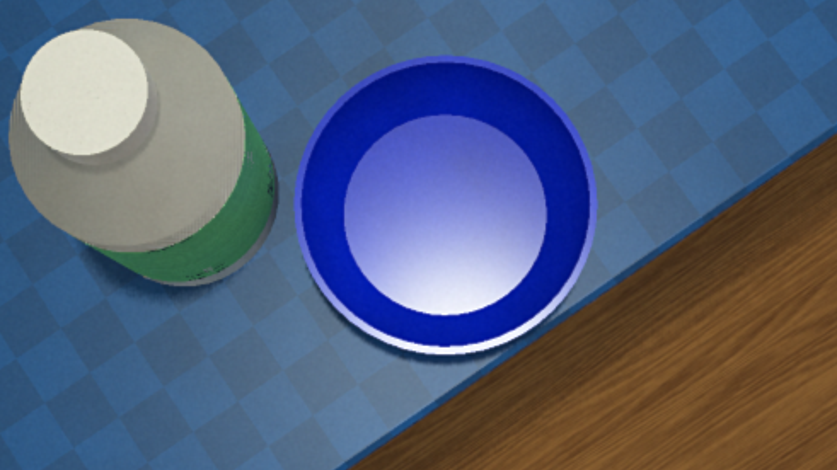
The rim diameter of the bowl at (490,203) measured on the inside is 0.088 metres.
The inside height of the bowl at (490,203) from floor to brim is 0.023 metres.
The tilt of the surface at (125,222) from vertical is 30 degrees.
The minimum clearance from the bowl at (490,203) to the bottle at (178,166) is 0.008 metres.
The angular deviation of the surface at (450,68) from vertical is 16 degrees.
